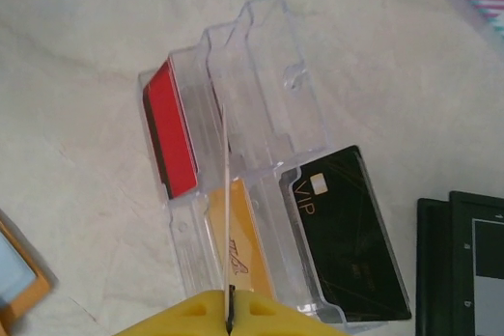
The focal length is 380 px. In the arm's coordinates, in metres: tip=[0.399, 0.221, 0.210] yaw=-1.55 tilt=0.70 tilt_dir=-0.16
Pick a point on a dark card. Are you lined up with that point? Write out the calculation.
Dark card: at (349, 227)
Where the gripper would land if lowered vertically: (188, 277)
Error right in the image ~ 0.080 m
Error up in the image ~ 0.029 m
Image right, in the arm's axes = (cos(yaw), sin(yaw)) = (cos(-1.55), sin(-1.55)) = (0.021, -1.000)
Image up, in the arm's axes = (-sin(yaw), cos(yaw)) = (1.000, 0.021)
Move = error right * image right + error up * image up = 0.080 * (0.021, -1.000) + 0.029 * (1.000, 0.021) = (0.031, -0.079) m
Goal = tip + move = (0.399, 0.221) + (0.031, -0.079) = (0.430, 0.142) m
Length of the move = sqrt(0.031**2 + (-0.079)**2) = 0.085 m
Lined up (within 0.02 m)? 0.085 >= 0.02, so no
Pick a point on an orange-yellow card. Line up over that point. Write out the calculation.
Orange-yellow card: at (245, 246)
Where the gripper would land if lowered vertically: (188, 277)
Error right in the image ~ 0.031 m
Error up in the image ~ 0.020 m
Image right, in the arm's axes = (cos(yaw), sin(yaw)) = (cos(-1.55), sin(-1.55)) = (0.021, -1.000)
Image up, in the arm's axes = (-sin(yaw), cos(yaw)) = (1.000, 0.021)
Move = error right * image right + error up * image up = 0.031 * (0.021, -1.000) + 0.020 * (1.000, 0.021) = (0.021, -0.031) m
Goal = tip + move = (0.399, 0.221) + (0.021, -0.031) = (0.420, 0.190) m
Length of the move = sqrt(0.021**2 + (-0.031)**2) = 0.037 m
Lined up before the move (within 0.02 m)? 0.037 >= 0.02, so no
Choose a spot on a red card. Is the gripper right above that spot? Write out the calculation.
Red card: at (172, 135)
Where the gripper would land if lowered vertically: (188, 277)
Error right in the image ~ -0.015 m
Error up in the image ~ 0.097 m
Image right, in the arm's axes = (cos(yaw), sin(yaw)) = (cos(-1.55), sin(-1.55)) = (0.021, -1.000)
Image up, in the arm's axes = (-sin(yaw), cos(yaw)) = (1.000, 0.021)
Move = error right * image right + error up * image up = -0.015 * (0.021, -1.000) + 0.097 * (1.000, 0.021) = (0.097, 0.017) m
Goal = tip + move = (0.399, 0.221) + (0.097, 0.017) = (0.496, 0.238) m
Length of the move = sqrt(0.097**2 + 0.017**2) = 0.098 m
Lined up (within 0.02 m)? 0.098 >= 0.02, so no
